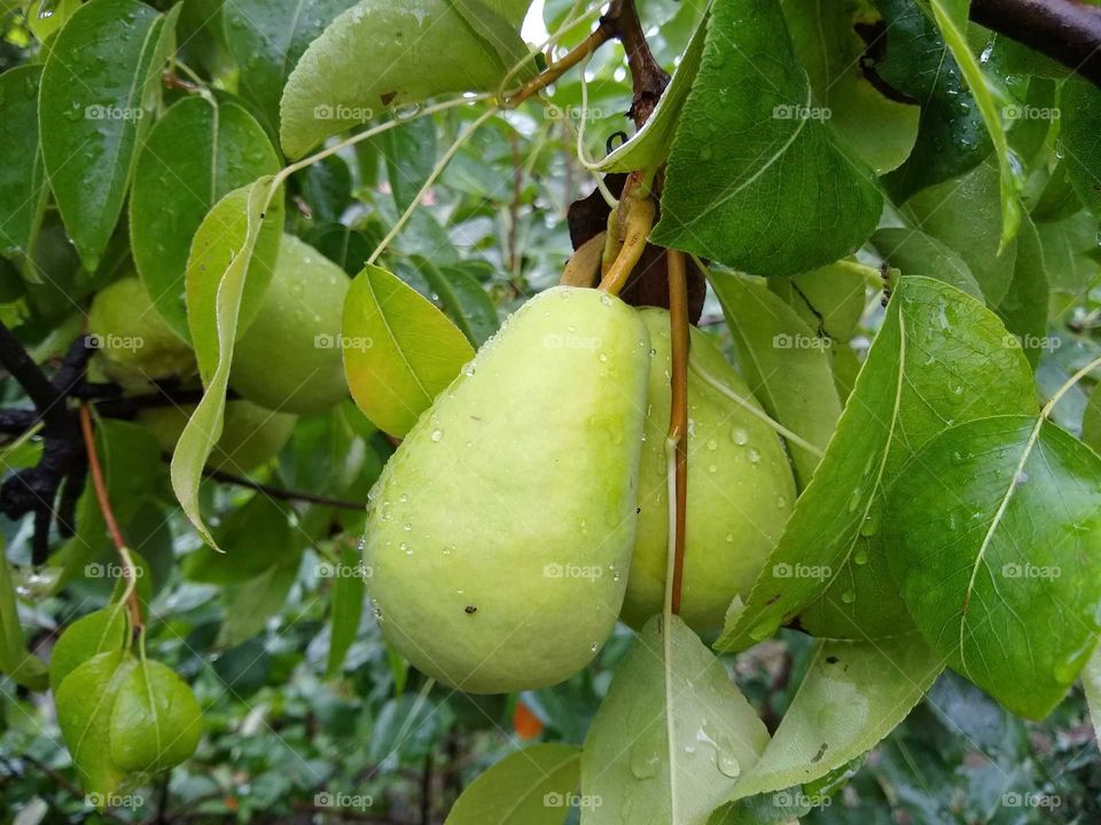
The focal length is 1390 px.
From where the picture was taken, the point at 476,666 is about thirty centimetres away.
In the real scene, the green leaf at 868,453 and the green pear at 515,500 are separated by seven centimetres, point to point.
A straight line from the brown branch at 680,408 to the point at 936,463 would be six centimetres long.
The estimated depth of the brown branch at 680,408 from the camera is thirty-two centimetres.
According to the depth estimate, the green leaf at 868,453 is twenty-nine centimetres from the camera.
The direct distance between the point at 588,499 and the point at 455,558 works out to three centimetres.
